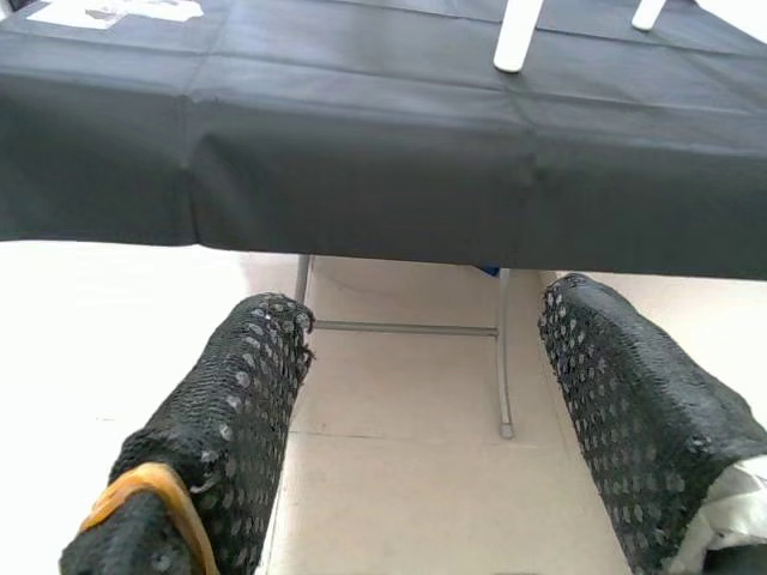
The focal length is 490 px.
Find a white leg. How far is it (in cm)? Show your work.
Pixel: (520, 18)
Endpoints: (501, 30), (531, 38)
Size in the image = sqrt((531 - 501)^2 + (38 - 30)^2) = 31 px
Physical size: about 2.6 cm
Distance from the camera = focal length * physical size / size in the image = 490 * 2.6 / 31 = 41.1 cm
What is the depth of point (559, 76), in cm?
43.3
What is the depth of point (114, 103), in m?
0.305
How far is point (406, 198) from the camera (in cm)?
33.8
